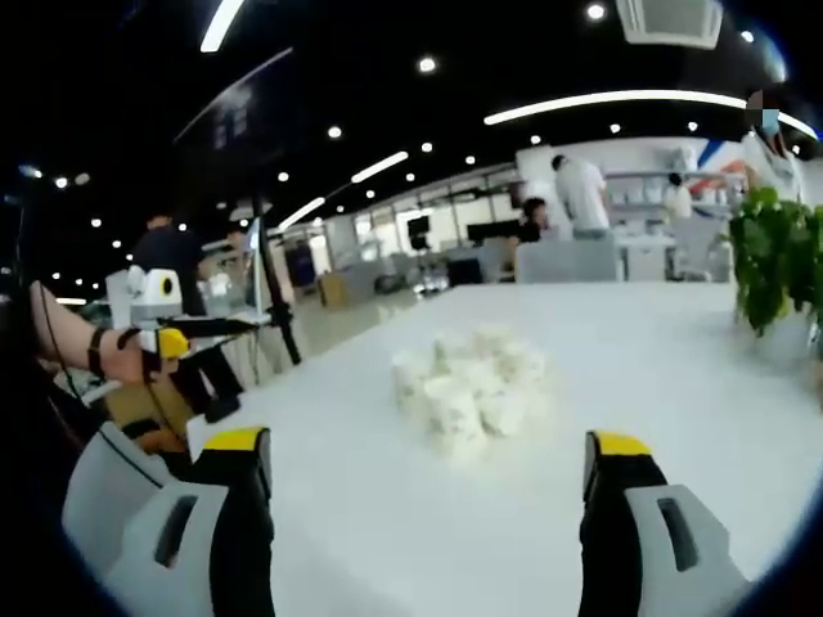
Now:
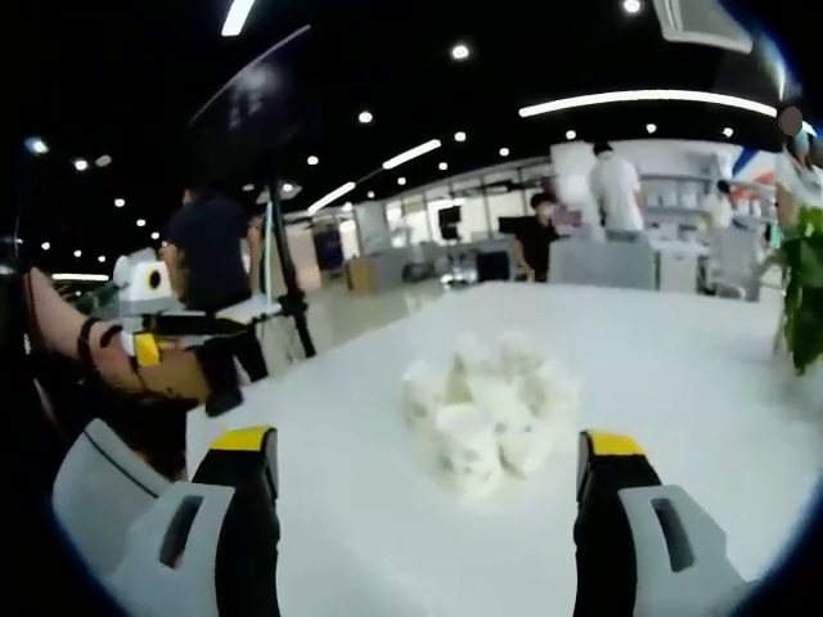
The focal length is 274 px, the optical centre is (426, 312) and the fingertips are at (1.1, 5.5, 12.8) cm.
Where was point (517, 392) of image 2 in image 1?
[491, 368]
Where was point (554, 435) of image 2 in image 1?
[527, 400]
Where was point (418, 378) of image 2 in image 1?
[405, 363]
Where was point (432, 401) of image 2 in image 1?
[419, 380]
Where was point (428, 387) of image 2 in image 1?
[414, 369]
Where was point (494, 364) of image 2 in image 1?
[469, 348]
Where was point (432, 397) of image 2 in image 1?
[418, 377]
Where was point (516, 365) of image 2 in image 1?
[489, 347]
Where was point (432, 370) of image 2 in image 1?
[416, 357]
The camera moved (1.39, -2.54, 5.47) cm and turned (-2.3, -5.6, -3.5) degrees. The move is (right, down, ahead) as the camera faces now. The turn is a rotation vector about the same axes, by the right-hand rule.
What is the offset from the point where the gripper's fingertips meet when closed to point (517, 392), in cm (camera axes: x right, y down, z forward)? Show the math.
Match in image 1: (491, 368)
Lens distortion: too large to triangulate
Depth by eye: about 29.5 cm
Right of the camera: about 10.6 cm
Down from the camera: about 9.3 cm
Offset = (right, down, depth) - fingertips = (10.6, 9.3, 29.5) - (1.1, 5.5, 12.8) = (9.5, 3.8, 16.7) cm
Between the fingers? no
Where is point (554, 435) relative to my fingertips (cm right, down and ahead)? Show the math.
Match in image 1: (527, 400)
Lens distortion: too large to triangulate
Depth by eye: about 26.1 cm
Right of the camera: about 14.5 cm
Down from the camera: about 13.8 cm
Offset = (right, down, depth) - fingertips = (14.5, 13.8, 26.1) - (1.1, 5.5, 12.8) = (13.4, 8.3, 13.3) cm
Between the fingers? no
